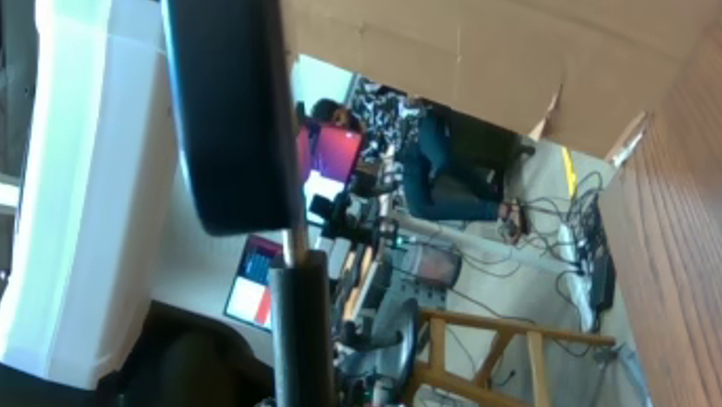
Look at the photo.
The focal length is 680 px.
Question: So how far is the spot at pixel <448, 170> from the spot at pixel <498, 288>? Give it in metres. Answer in JSON.
Answer: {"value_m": 0.78}

Question: From where this photo was taken, how far away is the spot at pixel <565, 391>? Give it in metres. Answer in JSON.
Answer: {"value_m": 2.94}

Question: how far away is the spot at pixel <565, 391> from the spot at pixel <51, 349>
Give it in metres. Answer in JSON.
Answer: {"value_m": 2.92}

